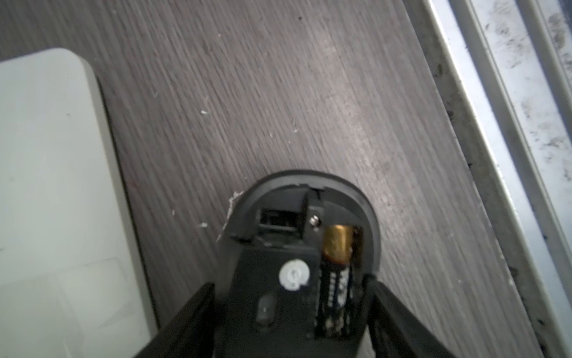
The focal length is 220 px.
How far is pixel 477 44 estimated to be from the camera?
0.334ft

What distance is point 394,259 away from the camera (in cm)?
10.5

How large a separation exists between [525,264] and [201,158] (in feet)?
0.545

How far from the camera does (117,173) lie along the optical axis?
97 millimetres

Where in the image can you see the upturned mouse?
(275, 255)

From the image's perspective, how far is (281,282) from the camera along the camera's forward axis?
0.073 meters

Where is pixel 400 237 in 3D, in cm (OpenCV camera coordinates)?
(5.6, 2.6, 10.5)

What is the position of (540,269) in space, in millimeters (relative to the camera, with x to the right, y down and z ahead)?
(124, 42, 105)

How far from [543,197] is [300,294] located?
12.8 cm

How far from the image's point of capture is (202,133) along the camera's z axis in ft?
0.330

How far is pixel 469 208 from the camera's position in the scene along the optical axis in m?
0.106

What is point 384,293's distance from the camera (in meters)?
0.084

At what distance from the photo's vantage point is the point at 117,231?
9.6 centimetres

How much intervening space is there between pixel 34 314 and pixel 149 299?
0.047 metres

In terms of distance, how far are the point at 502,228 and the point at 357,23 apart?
4.66 inches
